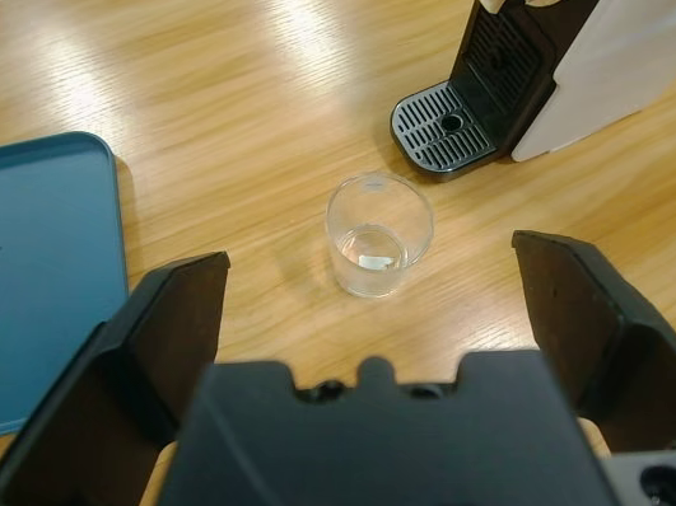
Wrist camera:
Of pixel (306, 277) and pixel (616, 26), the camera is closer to pixel (616, 26).
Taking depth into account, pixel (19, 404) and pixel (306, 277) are 225 millimetres apart.
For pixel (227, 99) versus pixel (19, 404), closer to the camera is pixel (19, 404).
